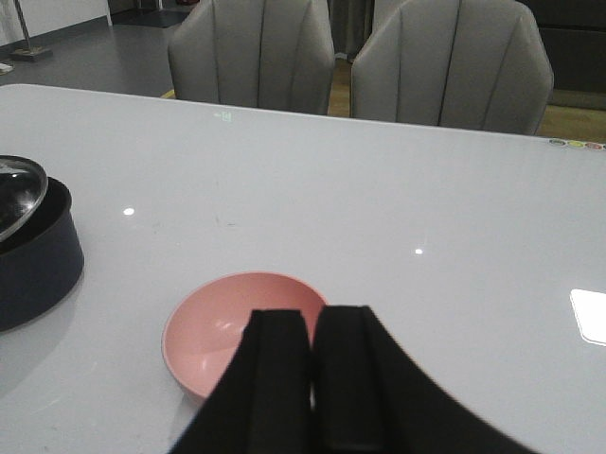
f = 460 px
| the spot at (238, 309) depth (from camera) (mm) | 407 |
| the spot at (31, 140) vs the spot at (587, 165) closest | spot at (587, 165) |
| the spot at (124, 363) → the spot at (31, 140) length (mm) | 604 |
